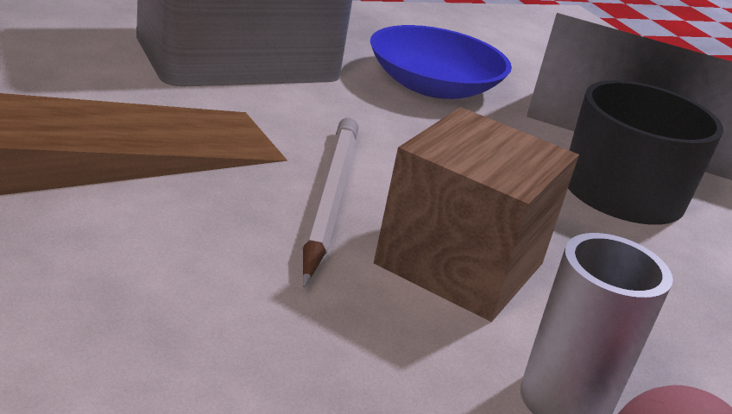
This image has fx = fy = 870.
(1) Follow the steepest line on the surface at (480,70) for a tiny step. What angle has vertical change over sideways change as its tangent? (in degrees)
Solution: 43
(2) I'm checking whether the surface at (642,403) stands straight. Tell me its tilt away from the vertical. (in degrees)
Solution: 40
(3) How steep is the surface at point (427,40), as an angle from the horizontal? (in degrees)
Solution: 53
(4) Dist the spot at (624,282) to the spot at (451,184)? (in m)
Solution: 0.065
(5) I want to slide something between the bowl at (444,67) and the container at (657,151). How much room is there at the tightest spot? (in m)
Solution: 0.056
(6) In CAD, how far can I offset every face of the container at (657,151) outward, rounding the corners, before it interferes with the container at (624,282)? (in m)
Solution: 0.115
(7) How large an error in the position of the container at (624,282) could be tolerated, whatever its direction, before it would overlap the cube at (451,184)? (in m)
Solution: 0.025
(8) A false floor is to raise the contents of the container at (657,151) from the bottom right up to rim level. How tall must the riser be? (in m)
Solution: 0.040
